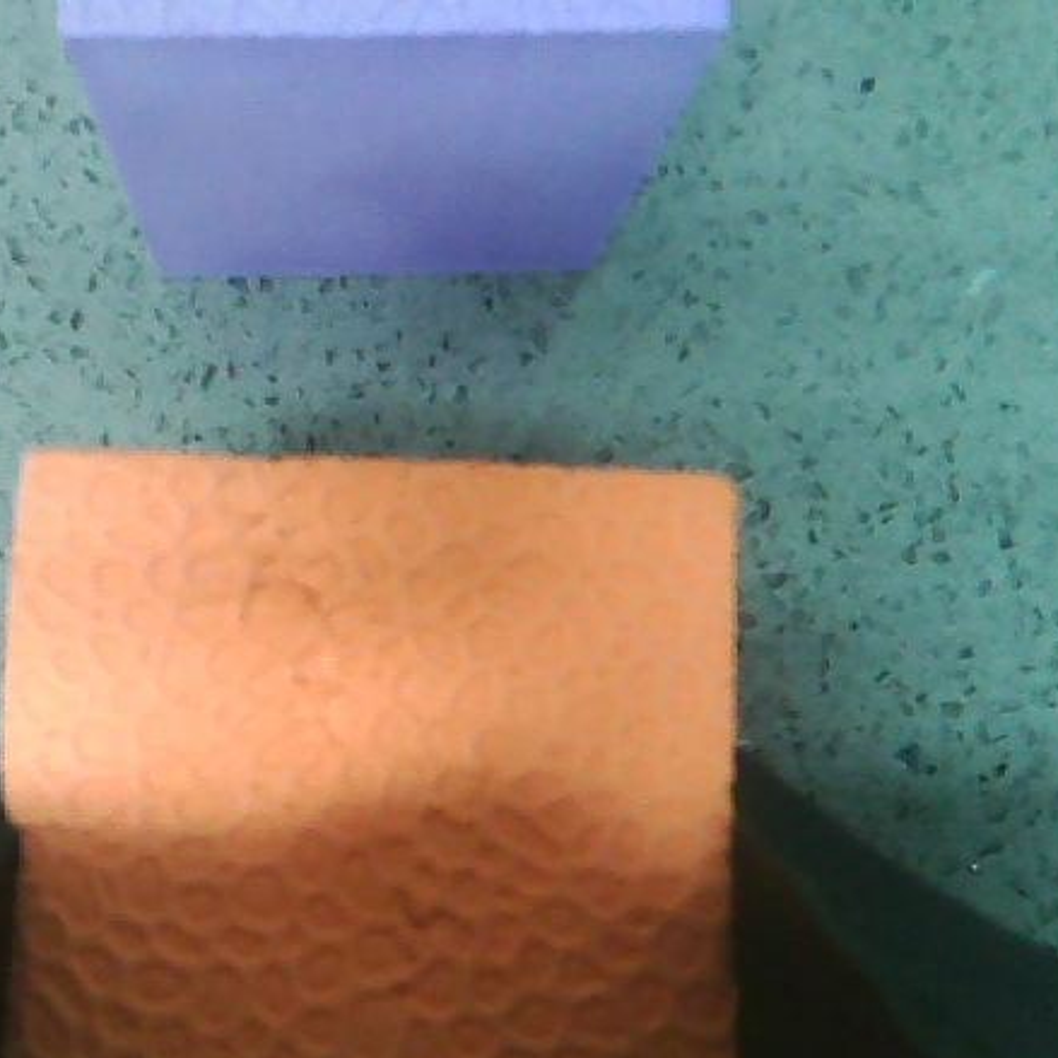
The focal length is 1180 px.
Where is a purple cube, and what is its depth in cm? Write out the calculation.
Position in the image: (287, 133)
Opposite edges: (104, 137), (663, 137)
Size in pixels = 663 − 104 = 559 px
Real size ≈ 5.6 cm
Depth = focal length × real size ÷ size in pixels = 1180 × 5.6 ÷ 559 = 11.8 cm
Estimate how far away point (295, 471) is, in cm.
9.4
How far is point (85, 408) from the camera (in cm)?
15.9
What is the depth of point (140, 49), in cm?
10.3
